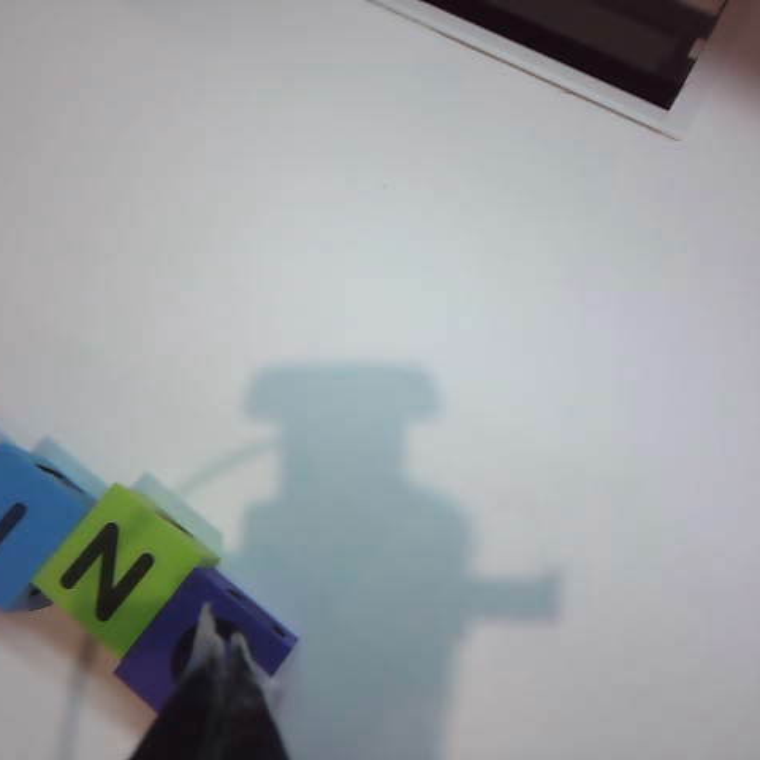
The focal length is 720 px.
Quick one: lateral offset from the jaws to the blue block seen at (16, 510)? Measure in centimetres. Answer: Roughly 11 cm left for the blue block seen at (16, 510).
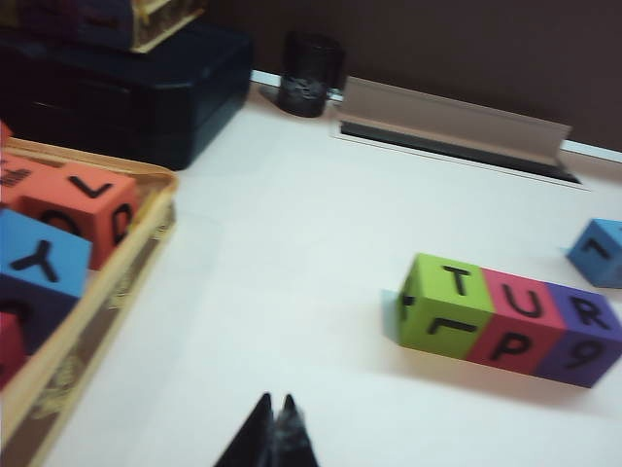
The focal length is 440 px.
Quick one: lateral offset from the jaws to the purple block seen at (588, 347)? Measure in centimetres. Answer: Roughly 19 cm right for the purple block seen at (588, 347).
